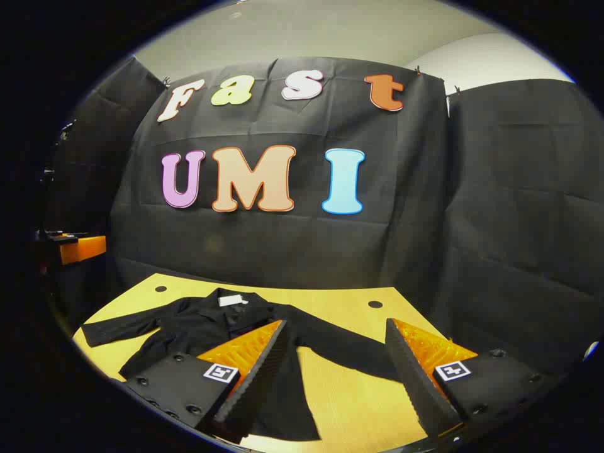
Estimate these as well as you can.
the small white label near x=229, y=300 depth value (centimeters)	64
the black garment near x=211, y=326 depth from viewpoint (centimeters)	44
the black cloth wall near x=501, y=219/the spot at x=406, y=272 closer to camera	black cloth wall near x=501, y=219
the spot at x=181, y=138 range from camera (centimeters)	82
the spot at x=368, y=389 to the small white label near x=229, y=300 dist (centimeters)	53
